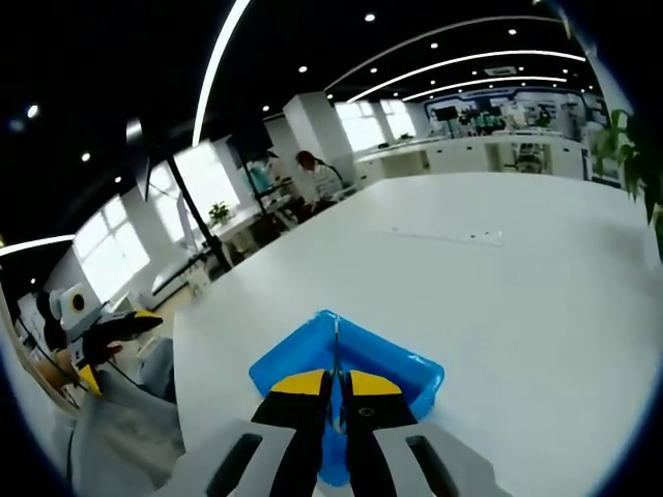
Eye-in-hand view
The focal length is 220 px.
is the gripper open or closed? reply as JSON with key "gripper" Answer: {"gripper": "closed"}
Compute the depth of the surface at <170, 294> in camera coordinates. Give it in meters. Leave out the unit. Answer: 3.46
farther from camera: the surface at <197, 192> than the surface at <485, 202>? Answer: yes
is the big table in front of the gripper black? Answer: No, the table is white.
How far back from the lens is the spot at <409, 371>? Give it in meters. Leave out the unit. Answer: 0.17
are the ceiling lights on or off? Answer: The ceiling lights are on.
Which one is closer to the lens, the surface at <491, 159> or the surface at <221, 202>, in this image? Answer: surface at <491, 159>
